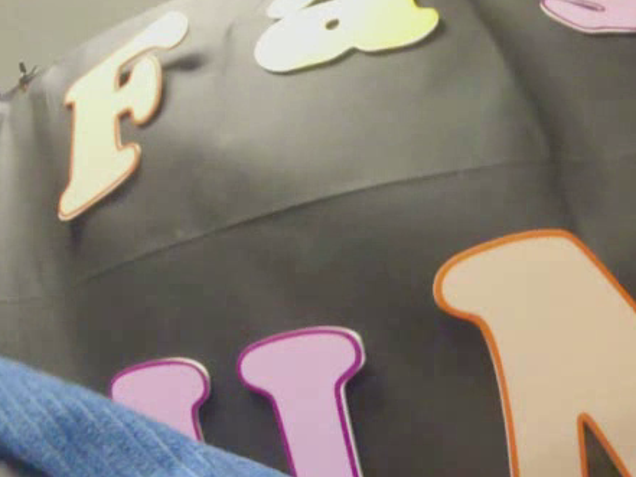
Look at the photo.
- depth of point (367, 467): 32.6 cm.
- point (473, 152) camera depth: 39.9 cm.
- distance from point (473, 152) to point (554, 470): 31.6 cm.
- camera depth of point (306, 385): 36.2 cm.
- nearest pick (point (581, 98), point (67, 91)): Point (581, 98).
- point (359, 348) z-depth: 35.6 cm.
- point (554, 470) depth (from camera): 27.7 cm.
